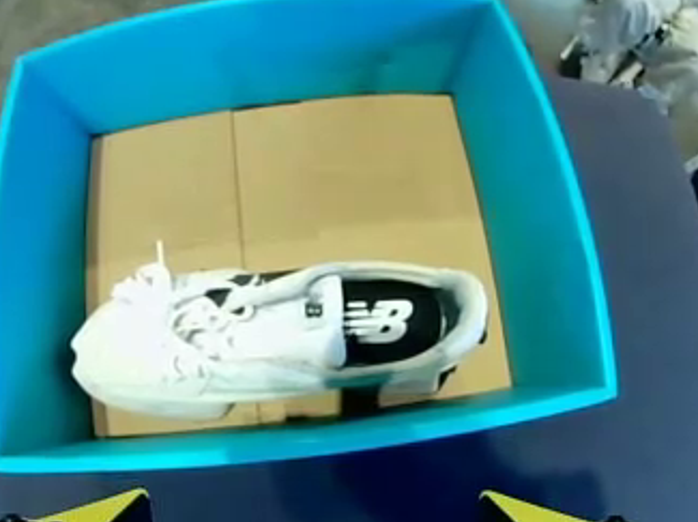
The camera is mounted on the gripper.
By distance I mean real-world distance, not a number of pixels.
[request] Straight-line distance, the spot at pixel (275,469) to the spot at pixel (469,342)?
[reply] 18.7 cm
[request] closer one? the spot at pixel (409,181) / the spot at pixel (275,469)
[reply] the spot at pixel (275,469)
[request] What's the range from the camera to the spot at pixel (306,99)?
[reply] 41.0 cm
[request] is the camera less than 60 cm away from the spot at pixel (469,342)
[reply] yep
[request] quick check: the spot at pixel (301,505) or the spot at pixel (385,151) closer to cam?
[reply] the spot at pixel (301,505)
